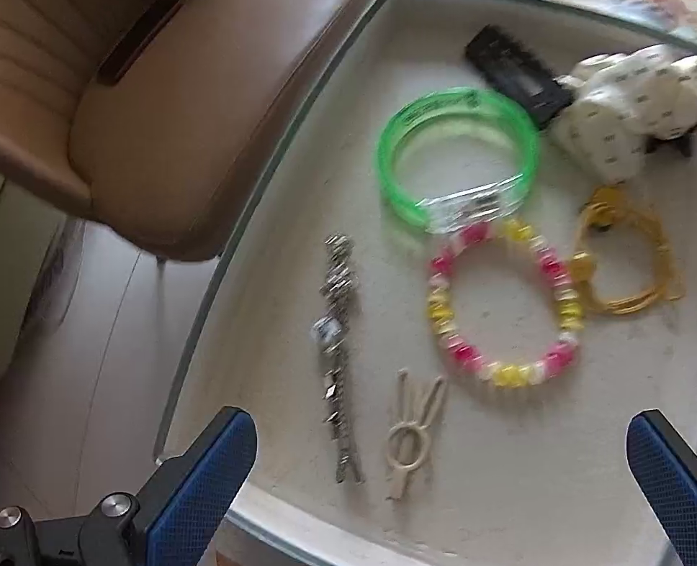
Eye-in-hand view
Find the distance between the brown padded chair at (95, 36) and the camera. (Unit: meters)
0.592 meters
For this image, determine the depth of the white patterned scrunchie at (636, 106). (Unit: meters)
0.149 meters
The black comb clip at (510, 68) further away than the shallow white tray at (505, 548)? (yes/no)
yes
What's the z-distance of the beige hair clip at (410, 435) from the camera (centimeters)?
18.0 centimeters
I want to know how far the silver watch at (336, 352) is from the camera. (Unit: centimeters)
19.2 centimeters
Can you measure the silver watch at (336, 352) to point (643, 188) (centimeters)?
16.7 centimeters
